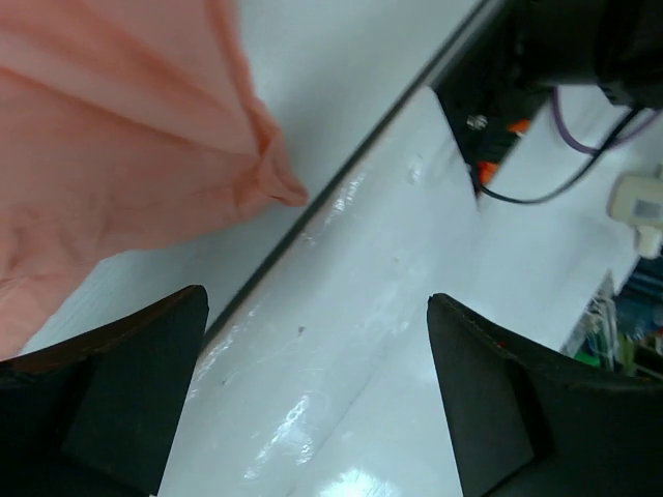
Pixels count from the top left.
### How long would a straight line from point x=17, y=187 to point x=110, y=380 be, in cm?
9.3 cm

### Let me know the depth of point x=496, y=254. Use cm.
39.2 cm

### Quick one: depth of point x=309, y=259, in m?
0.243 m

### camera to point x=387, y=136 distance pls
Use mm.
252 mm

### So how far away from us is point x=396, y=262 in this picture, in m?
0.295 m

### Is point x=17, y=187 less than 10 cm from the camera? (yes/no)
no

